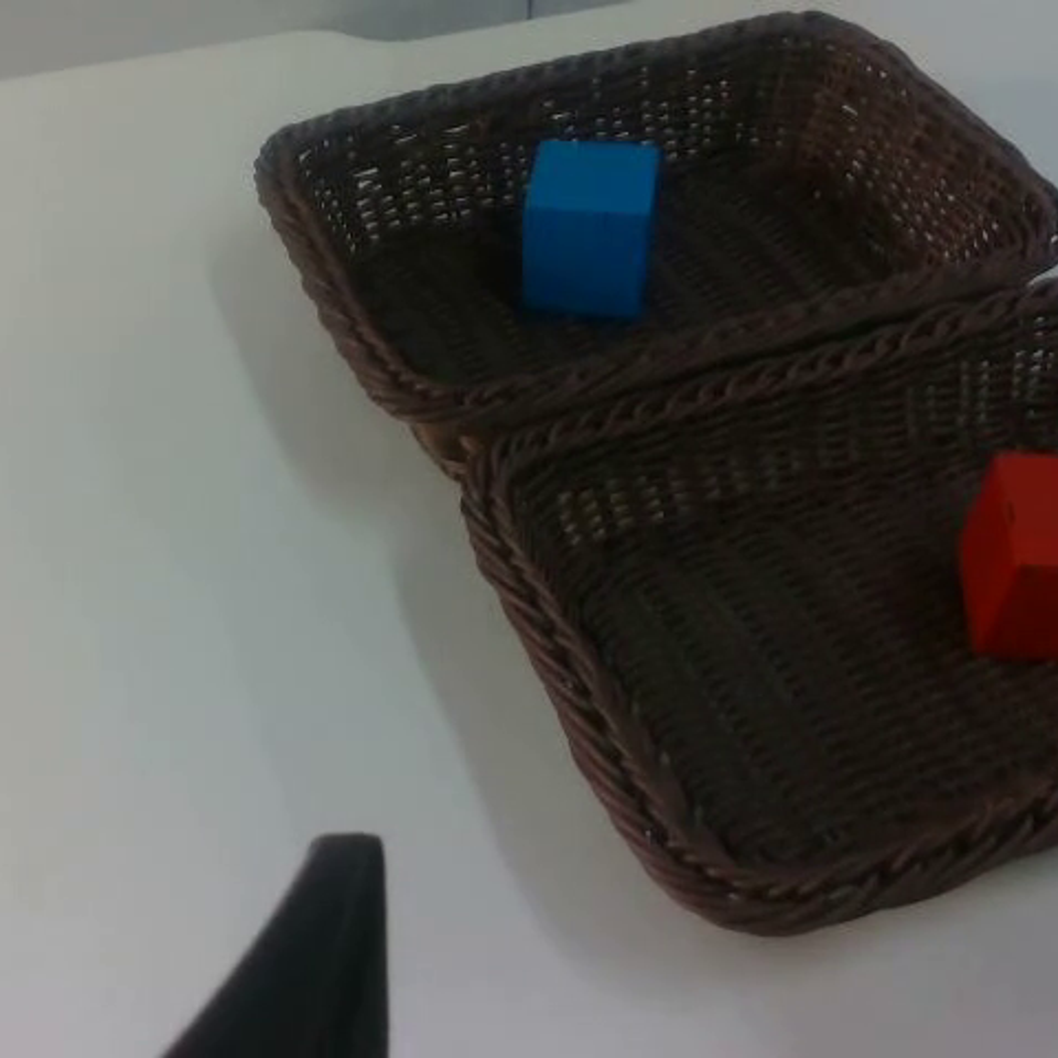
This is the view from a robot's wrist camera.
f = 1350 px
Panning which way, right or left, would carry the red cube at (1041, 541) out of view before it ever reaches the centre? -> Left
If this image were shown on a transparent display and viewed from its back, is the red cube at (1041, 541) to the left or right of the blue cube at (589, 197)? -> Left
